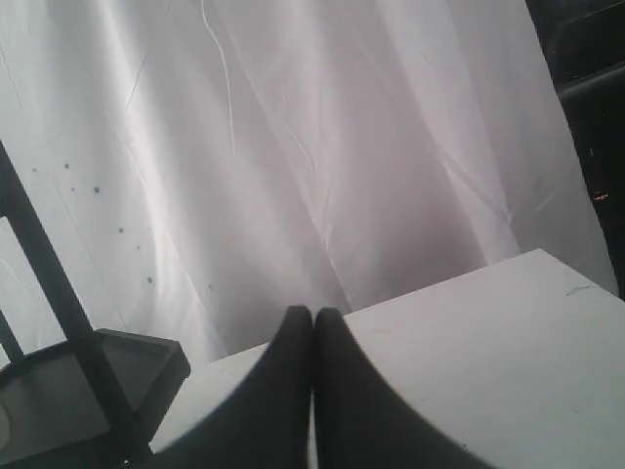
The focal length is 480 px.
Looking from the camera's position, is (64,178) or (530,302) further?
(64,178)

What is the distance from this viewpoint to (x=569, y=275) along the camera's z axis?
62.0 cm

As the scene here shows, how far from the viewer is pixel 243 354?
77.0 centimetres

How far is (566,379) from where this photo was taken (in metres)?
0.440

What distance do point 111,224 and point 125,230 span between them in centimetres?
2.6

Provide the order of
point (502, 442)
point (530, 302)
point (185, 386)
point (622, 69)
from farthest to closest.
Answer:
1. point (622, 69)
2. point (185, 386)
3. point (530, 302)
4. point (502, 442)

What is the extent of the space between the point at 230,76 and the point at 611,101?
1.025 metres

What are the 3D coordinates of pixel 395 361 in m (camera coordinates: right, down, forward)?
(0.101, 0.173, 0.578)

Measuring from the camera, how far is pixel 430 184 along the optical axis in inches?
31.50

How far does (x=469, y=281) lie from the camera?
27.85 inches

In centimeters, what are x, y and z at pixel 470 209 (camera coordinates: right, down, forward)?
(26.5, -1.1, 80.6)

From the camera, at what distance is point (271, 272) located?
85.7 cm

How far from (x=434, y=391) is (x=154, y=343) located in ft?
0.934

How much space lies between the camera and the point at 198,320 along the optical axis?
89.4cm

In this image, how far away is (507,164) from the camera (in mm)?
781

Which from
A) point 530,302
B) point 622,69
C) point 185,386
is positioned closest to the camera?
point 530,302

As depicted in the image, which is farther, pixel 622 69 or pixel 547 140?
pixel 622 69

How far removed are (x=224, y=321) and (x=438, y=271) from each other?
39.8 cm

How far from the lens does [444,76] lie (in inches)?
29.61

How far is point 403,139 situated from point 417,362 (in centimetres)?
37.3

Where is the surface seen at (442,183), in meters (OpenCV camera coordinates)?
(0.218, -0.054, 0.798)

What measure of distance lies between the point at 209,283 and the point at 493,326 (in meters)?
0.504

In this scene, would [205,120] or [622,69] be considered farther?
[622,69]
